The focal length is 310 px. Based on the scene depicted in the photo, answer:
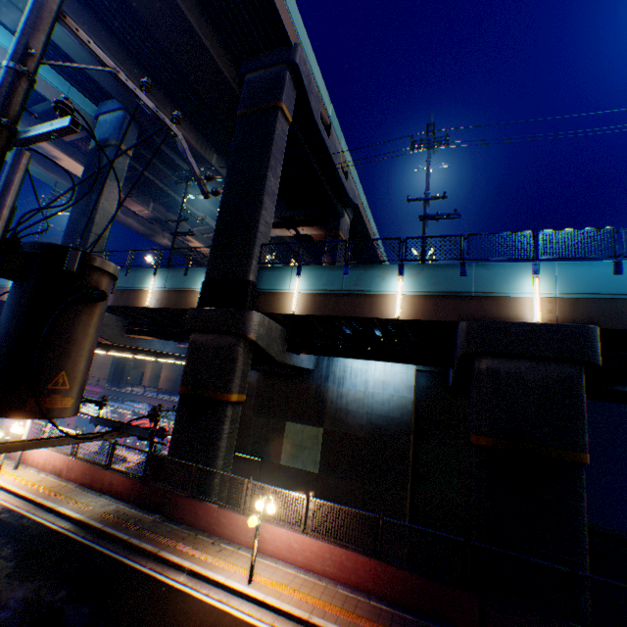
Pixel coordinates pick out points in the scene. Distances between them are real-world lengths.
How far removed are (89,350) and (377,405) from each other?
807 inches

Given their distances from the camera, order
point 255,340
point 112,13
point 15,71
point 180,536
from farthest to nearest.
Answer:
point 112,13 > point 255,340 > point 180,536 > point 15,71

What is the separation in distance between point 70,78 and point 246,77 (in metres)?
14.7

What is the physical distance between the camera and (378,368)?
72.8 feet

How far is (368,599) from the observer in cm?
952

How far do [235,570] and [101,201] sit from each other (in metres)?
24.6

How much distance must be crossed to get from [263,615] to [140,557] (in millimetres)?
4699

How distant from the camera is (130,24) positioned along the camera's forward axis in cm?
1897

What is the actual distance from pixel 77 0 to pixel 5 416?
26.4m

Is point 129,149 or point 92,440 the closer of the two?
point 92,440

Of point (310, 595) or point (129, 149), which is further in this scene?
point (310, 595)

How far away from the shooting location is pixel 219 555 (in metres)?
10.7

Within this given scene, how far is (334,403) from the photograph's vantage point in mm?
22734

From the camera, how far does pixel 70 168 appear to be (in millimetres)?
30141

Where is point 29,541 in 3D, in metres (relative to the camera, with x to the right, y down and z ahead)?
(-9.51, 7.64, 10.52)

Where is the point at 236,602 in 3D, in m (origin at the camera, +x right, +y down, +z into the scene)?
(-2.20, 8.25, 8.97)

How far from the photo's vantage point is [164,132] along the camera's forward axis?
25.5 meters

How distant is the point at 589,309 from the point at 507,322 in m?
2.95

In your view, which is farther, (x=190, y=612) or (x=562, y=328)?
(x=562, y=328)

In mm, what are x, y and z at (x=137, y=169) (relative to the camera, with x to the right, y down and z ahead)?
(-18003, -14693, 32094)

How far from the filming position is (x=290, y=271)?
1627 cm

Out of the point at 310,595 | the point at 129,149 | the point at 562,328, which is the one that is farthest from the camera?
the point at 562,328

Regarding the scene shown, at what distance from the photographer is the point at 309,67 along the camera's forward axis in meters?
20.5
